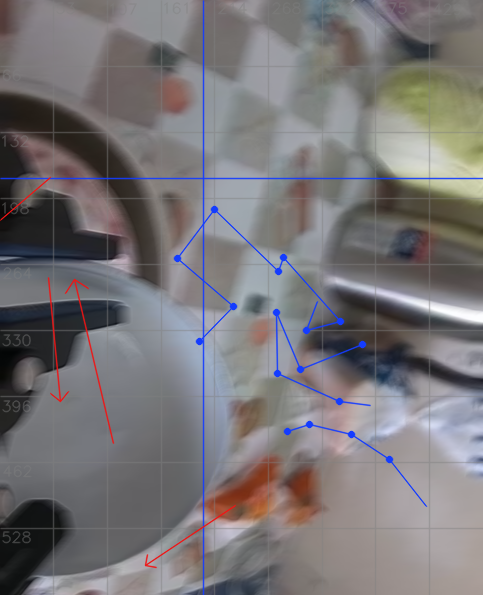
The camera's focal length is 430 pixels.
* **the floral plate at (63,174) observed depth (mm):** 220
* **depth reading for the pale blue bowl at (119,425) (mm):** 152
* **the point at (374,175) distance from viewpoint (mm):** 497
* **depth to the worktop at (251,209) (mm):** 383
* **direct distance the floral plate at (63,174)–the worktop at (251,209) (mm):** 197
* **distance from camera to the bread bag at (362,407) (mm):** 418
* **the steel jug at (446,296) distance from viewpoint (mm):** 387
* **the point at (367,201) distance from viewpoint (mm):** 503
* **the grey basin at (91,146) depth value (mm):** 216
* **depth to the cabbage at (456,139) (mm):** 349
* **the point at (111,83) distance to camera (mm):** 268
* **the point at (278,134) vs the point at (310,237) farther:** point at (310,237)
